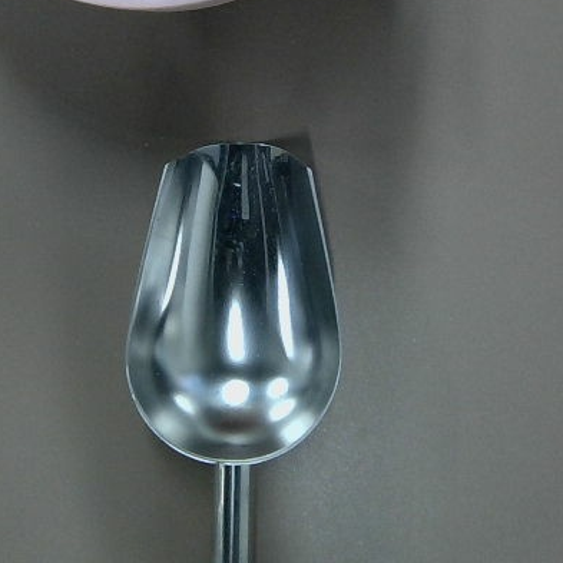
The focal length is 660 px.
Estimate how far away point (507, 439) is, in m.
0.335
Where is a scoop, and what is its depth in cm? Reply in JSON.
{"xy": [234, 341], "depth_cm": 29.8}
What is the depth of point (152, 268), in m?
0.304
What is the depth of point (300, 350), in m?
0.303
